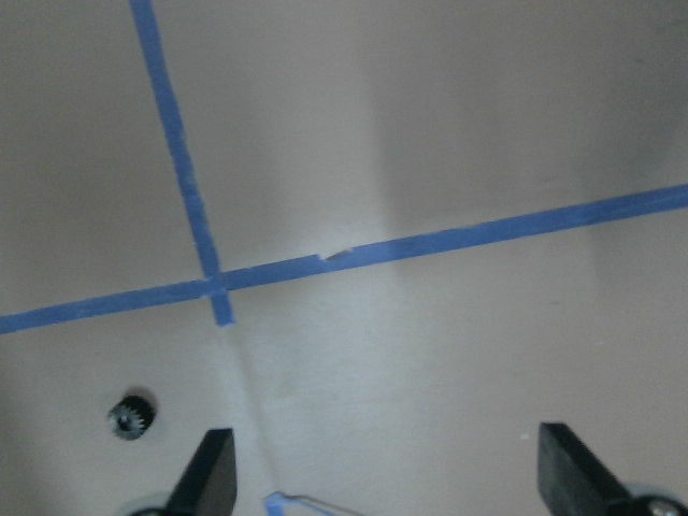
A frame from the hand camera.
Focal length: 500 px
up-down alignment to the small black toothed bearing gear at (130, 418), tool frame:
4 cm down
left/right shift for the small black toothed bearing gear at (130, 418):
13 cm left
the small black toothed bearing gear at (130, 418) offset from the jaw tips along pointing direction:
11 cm
